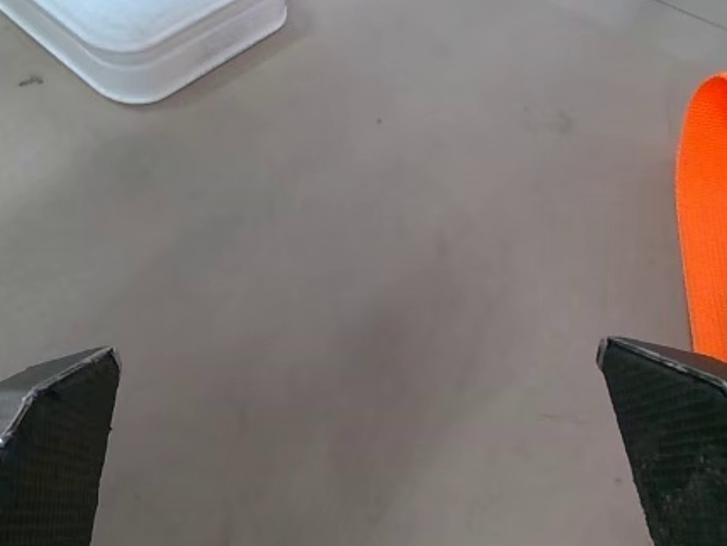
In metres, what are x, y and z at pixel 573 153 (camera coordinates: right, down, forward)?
(0.062, -0.036, 0.206)

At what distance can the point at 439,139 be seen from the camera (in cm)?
20.2

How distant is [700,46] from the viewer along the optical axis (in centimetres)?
25.1

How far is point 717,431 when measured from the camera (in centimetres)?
7.7

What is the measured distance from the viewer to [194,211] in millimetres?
173

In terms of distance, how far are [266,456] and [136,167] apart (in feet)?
0.293

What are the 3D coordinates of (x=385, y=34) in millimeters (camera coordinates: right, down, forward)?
(7, -80, 228)

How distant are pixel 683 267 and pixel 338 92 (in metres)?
0.109

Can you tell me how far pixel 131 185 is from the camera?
17.4 centimetres

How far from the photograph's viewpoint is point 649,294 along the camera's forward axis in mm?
179

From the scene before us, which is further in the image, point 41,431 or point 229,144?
point 229,144

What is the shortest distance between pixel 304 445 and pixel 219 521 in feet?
0.079

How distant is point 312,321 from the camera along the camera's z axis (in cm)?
15.9

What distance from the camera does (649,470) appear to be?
0.091 meters

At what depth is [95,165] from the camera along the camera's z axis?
0.580 ft

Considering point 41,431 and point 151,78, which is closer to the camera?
point 41,431

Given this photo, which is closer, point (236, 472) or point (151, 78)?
point (236, 472)

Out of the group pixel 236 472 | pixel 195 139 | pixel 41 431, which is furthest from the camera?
pixel 195 139

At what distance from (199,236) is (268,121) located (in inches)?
1.83

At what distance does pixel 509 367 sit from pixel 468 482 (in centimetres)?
3.1

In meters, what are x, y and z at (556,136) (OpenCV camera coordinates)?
(0.058, -0.041, 0.210)

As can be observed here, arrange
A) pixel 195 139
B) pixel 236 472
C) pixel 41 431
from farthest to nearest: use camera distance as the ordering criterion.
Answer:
pixel 195 139
pixel 236 472
pixel 41 431

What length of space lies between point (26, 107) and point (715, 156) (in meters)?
0.198
